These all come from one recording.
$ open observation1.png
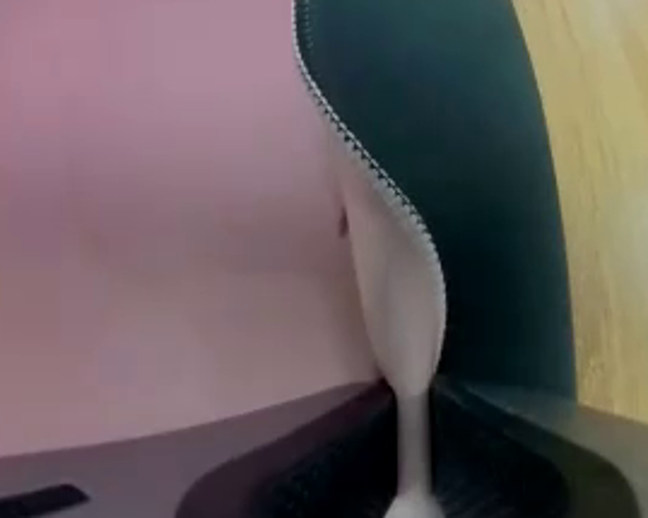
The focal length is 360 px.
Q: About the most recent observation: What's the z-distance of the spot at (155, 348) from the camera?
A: 14.7 cm
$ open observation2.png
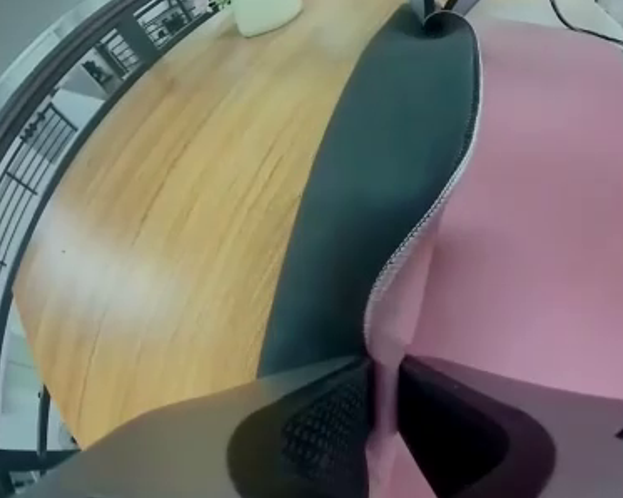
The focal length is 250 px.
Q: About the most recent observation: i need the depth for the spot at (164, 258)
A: 21.2 cm
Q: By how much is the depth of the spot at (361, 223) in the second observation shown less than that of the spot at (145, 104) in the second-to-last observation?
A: 2.3 cm
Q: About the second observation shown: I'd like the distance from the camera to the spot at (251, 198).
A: 19.6 cm
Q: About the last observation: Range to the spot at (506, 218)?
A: 12.3 cm
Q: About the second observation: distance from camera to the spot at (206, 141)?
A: 26.2 cm
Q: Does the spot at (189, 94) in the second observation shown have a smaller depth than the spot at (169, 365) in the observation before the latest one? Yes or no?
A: No
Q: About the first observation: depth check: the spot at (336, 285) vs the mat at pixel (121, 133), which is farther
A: The mat at pixel (121, 133)
